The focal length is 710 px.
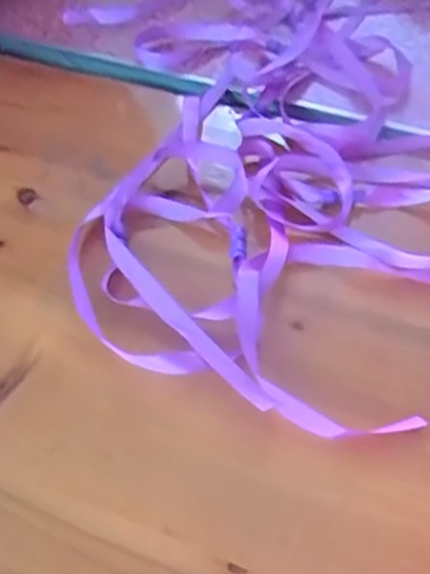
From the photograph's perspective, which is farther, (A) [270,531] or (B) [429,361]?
(B) [429,361]

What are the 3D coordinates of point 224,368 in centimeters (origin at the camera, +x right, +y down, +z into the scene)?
(0.4, 3.6, 30.2)

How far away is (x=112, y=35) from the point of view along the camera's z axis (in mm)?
525

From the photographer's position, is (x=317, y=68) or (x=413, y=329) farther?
(x=317, y=68)

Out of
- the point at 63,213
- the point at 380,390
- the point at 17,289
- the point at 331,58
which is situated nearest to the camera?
the point at 380,390

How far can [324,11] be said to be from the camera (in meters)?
0.520

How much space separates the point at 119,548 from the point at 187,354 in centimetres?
8.8

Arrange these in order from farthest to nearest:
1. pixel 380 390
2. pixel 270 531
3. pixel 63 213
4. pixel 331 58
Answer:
pixel 331 58 → pixel 63 213 → pixel 380 390 → pixel 270 531

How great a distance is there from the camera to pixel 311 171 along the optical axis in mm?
396

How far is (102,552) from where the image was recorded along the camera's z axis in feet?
0.856

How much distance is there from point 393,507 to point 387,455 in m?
0.022

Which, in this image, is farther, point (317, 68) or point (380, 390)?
point (317, 68)

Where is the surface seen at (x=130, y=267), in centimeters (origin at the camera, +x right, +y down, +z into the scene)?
(-4.0, -0.9, 34.8)

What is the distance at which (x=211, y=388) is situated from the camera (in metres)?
0.298

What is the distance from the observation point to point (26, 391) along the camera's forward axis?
31.8 cm

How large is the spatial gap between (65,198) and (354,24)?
0.841ft

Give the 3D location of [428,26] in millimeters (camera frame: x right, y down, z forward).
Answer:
(150, -181, 510)

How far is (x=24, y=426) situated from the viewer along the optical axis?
0.305 m

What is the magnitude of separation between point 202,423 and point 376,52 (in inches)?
11.70

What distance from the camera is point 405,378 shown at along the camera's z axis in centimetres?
30.0

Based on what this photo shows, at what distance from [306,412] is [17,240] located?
0.620 feet

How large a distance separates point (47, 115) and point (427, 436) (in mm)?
315

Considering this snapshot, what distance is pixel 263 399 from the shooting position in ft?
0.955
